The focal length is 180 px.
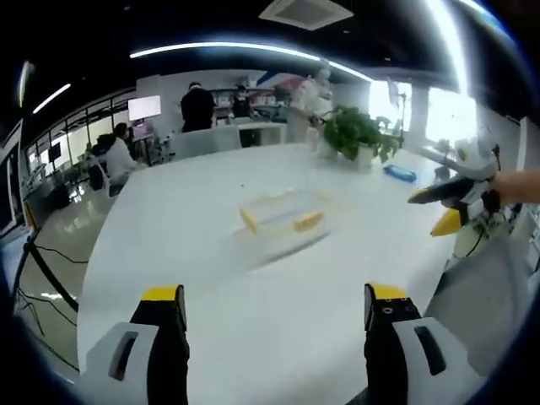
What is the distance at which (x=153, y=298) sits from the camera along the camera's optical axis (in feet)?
0.245

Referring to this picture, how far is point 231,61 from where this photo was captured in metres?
3.180

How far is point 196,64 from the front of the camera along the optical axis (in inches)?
116.66

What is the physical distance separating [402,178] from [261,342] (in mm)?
821

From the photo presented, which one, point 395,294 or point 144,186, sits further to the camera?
point 144,186

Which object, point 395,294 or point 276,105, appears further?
point 276,105

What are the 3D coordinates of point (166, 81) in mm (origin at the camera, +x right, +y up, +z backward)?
(-2594, 2929, -2957)

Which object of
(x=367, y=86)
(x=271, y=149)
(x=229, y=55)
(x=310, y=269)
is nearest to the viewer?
(x=310, y=269)

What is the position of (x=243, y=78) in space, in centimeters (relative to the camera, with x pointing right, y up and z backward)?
(-80.2, 318.2, -369.0)

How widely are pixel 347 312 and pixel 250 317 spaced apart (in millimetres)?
136

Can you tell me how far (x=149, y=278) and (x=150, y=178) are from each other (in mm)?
651

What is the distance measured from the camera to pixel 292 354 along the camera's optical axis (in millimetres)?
159

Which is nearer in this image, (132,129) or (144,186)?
(144,186)

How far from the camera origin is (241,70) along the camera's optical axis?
3570 millimetres

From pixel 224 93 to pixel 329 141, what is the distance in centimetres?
409.2

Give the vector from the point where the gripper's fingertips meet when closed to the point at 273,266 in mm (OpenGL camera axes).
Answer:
(0, -56, -170)

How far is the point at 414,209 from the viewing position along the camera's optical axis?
445mm

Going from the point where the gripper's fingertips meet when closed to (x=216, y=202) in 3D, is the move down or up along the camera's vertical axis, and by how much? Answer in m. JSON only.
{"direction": "up", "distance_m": 0.056}

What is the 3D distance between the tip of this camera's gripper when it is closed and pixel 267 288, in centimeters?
15.1

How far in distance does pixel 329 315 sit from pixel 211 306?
0.553 ft

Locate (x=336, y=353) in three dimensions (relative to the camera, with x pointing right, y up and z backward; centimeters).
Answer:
(7.6, -18.4, -15.5)

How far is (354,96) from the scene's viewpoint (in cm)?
423.9

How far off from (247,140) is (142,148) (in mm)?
2293

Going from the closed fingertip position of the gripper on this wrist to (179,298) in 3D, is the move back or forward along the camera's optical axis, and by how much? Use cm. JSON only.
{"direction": "back", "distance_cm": 4.3}

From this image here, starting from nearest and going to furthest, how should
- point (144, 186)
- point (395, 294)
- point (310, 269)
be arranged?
point (395, 294)
point (310, 269)
point (144, 186)

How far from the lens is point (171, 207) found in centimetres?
46.8

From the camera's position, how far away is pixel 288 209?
45.6 centimetres
